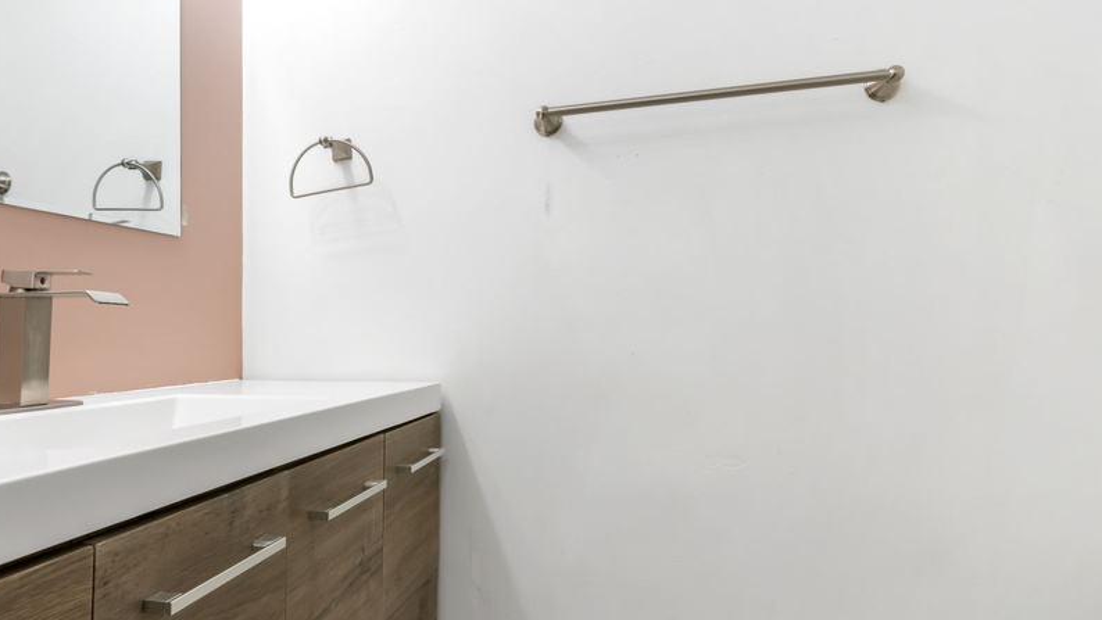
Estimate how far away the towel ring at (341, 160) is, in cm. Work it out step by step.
Edges: (286, 182), (372, 165)
Actual size ≈ 19.5 cm
Size in the image = √((372 - 286)² + (182 - 165)²) = 88 px
Focal length ≈ 680 px
Depth = focal length · actual size / size in the image = 680 · 19.5 / 88 = 150.7 cm
